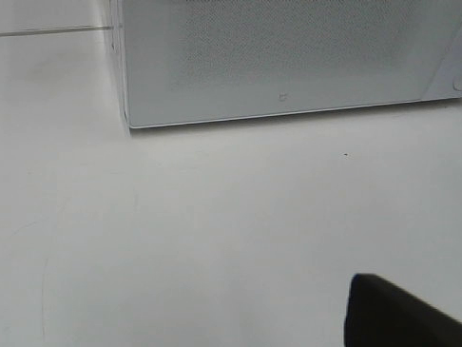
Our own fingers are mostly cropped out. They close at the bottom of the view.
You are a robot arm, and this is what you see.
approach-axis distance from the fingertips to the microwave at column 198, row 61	39 centimetres.
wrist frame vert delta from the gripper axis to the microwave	Up 4 centimetres.
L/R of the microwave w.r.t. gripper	Right.
